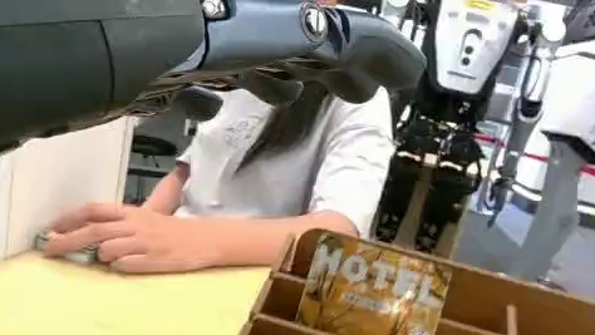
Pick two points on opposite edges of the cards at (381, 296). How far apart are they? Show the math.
True size: about 5.4 cm
Opposite edges: (308, 275), (440, 313)
Size in the image = sqrt((440 - 308)^2 + (313 - 275)^2) = 137 px
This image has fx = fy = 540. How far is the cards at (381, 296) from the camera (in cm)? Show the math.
Depth = focal length * true size / size in the image = 540 * 5.4 / 137 = 21.3 cm
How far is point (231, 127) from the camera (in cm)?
86.0
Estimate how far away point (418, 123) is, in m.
1.983
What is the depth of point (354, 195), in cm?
68.8
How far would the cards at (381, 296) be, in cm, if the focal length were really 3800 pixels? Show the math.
Depth = focal length * true size / size in the image = 3800 * 5.4 / 137 = 149.8 cm
